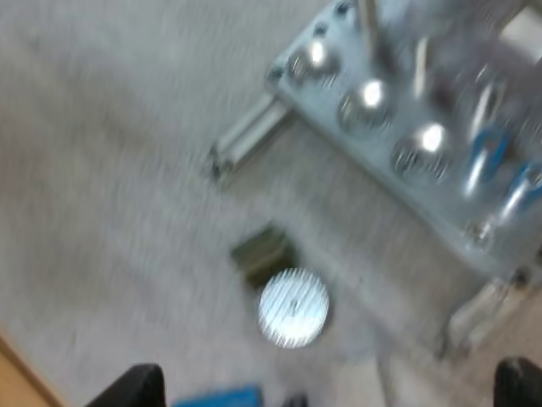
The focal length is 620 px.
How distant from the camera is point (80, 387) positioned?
474mm

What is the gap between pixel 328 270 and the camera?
1.499 feet

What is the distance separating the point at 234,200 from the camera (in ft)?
1.593

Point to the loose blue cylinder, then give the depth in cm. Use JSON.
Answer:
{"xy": [216, 405], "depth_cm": 44.0}

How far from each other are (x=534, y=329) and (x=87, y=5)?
450 mm

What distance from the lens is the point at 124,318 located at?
481mm

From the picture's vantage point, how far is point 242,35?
0.520 m

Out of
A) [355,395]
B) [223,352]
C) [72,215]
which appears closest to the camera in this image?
[355,395]

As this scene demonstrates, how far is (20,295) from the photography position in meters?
0.503

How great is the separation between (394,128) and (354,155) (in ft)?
0.117

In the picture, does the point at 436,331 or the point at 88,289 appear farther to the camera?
the point at 88,289

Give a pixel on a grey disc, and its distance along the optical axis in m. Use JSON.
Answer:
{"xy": [294, 307], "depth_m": 0.429}

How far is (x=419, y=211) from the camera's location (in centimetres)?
41.9

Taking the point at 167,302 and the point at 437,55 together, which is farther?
the point at 167,302

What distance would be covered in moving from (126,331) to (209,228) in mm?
101

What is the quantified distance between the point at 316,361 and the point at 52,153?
0.279m

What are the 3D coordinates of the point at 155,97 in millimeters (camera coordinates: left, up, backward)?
(95, 87, -521)

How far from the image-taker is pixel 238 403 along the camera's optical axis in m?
0.438

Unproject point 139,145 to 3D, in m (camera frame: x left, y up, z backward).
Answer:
(0.107, 0.047, -0.513)
